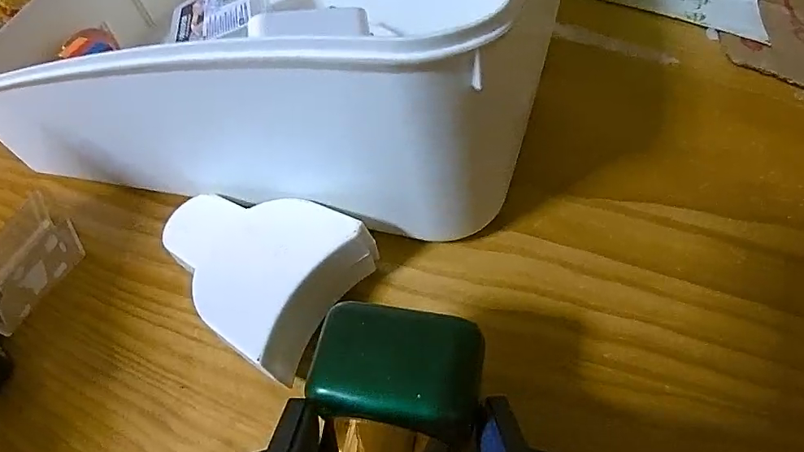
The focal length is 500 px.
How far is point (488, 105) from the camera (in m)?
0.116
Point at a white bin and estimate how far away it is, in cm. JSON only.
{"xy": [309, 131], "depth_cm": 13.4}
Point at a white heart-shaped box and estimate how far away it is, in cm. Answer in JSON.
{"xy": [274, 267], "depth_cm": 15.3}
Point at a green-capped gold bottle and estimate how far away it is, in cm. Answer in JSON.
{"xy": [396, 365], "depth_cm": 10.6}
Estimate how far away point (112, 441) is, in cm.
15.7
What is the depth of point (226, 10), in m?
0.235
